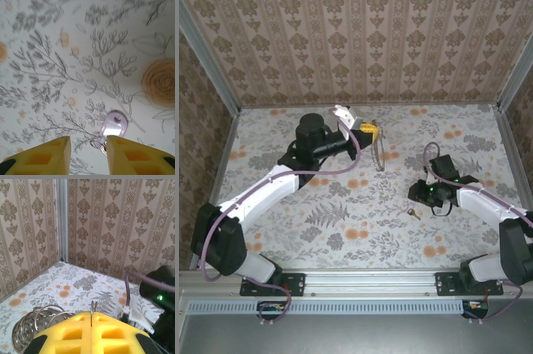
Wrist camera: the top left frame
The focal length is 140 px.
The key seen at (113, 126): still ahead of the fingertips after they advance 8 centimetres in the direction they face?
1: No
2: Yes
1
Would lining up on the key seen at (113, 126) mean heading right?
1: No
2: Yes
2
